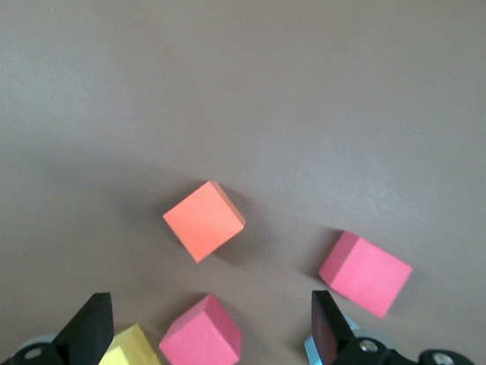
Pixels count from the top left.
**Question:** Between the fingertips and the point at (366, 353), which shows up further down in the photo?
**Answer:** the point at (366, 353)

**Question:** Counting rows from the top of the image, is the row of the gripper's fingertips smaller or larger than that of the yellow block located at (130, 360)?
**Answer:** smaller

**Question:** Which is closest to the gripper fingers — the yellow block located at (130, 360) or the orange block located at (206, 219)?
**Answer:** the orange block

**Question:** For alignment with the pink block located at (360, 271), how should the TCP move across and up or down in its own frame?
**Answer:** 5.4 inches to the right; 2.3 inches down

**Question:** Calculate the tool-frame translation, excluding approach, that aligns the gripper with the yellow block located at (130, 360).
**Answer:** 3.8 inches to the left; 6.1 inches down

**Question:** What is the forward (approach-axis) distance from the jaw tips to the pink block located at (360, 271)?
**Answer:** about 6.4 inches

